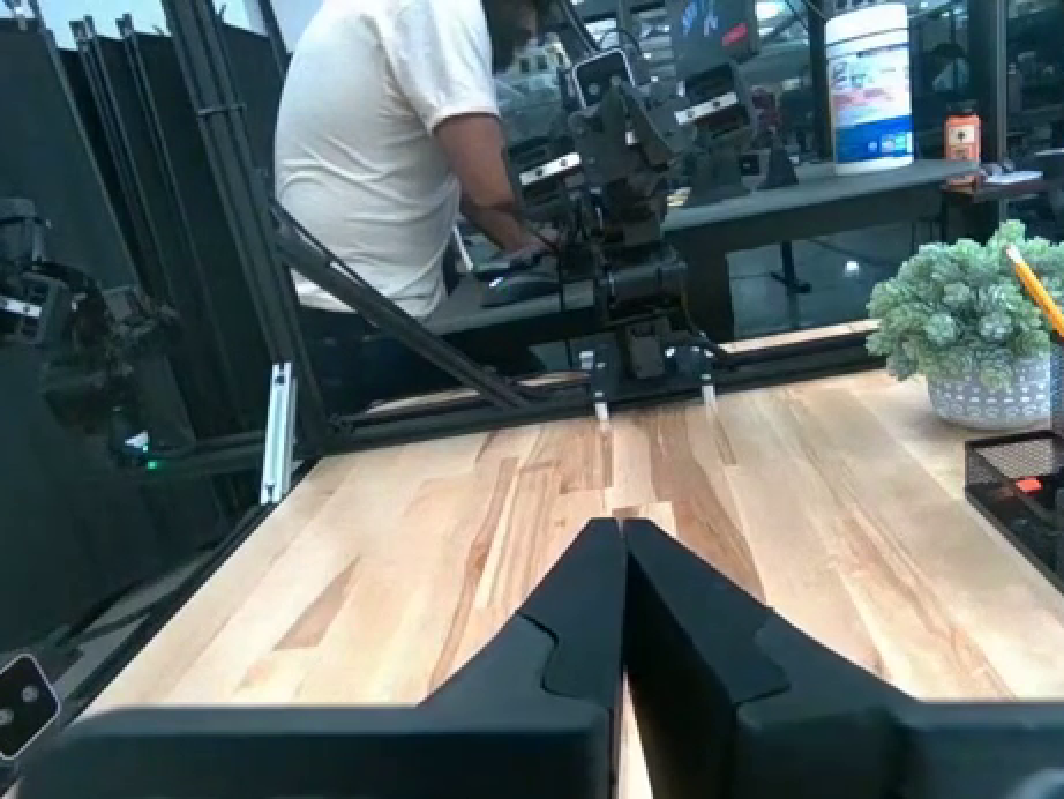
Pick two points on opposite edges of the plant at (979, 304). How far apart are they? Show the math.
Actual size ≈ 9.9 cm
Opposite edges: (936, 245), (1020, 358)
Size in pixels = √((1020 − 936)² + (358 − 245)²) = 141 px
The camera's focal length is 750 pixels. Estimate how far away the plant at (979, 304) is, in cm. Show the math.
Distance from the camera = focal length × actual size / size in pixels = 750 × 9.9 / 141 = 52.7 cm
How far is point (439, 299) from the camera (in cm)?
121.6
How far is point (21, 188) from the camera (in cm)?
210.0
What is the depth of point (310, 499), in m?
0.681
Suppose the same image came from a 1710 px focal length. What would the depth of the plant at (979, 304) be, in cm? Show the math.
Distance from the camera = focal length × actual size / size in pixels = 1710 × 9.9 / 141 = 120.1 cm
